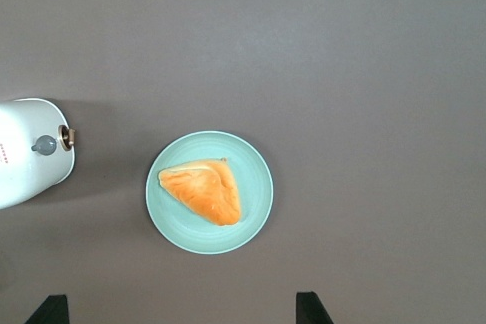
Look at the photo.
To center the gripper on the toaster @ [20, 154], go left or right? left
Camera frame question: should the TCP go up or down to point at the toaster? up
How deep is the toaster relative to the fingertips, in the gripper's pointing direction? In centimeters, please. 29.7
